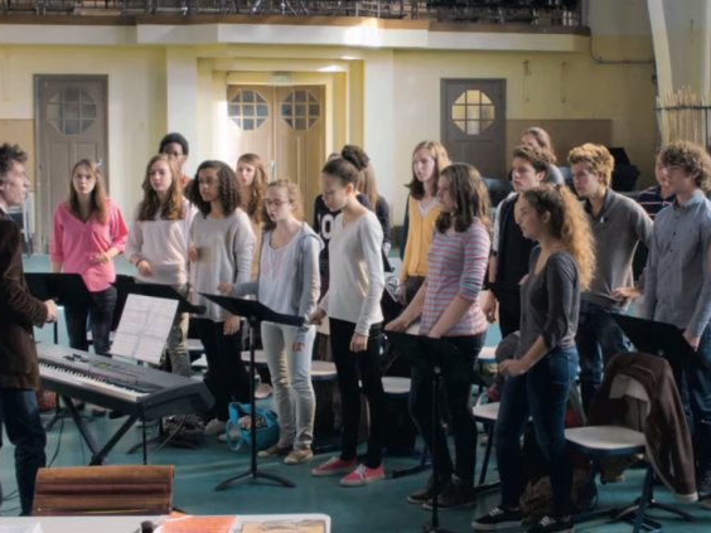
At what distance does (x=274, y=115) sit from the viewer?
1945 centimetres

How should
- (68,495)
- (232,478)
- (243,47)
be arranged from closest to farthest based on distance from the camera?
(68,495), (232,478), (243,47)

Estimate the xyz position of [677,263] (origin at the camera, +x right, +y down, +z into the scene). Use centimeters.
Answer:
(161, -1, 628)

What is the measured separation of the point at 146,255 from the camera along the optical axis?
791cm

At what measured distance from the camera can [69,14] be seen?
59.4ft

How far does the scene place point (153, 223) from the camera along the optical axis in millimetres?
7893

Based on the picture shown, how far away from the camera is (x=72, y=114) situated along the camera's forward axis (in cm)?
1861

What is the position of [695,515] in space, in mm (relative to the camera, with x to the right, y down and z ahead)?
(1683, 1236, 6243)

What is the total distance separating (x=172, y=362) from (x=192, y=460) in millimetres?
796

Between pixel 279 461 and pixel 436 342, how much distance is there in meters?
1.96

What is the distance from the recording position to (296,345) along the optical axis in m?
6.90

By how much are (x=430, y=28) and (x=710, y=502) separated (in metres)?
13.5

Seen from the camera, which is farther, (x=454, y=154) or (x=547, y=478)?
(x=454, y=154)

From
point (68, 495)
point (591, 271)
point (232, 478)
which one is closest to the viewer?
point (68, 495)

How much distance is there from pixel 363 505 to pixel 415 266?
155 centimetres

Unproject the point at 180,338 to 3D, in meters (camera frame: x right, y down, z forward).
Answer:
(-1.09, 0.45, 7.81)

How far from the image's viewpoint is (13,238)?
5258 millimetres

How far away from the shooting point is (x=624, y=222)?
6798mm

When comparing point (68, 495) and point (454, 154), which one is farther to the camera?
point (454, 154)

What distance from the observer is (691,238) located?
6.24 meters

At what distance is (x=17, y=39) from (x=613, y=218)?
13083 millimetres

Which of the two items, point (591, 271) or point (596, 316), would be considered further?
point (596, 316)

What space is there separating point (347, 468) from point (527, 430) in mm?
1254
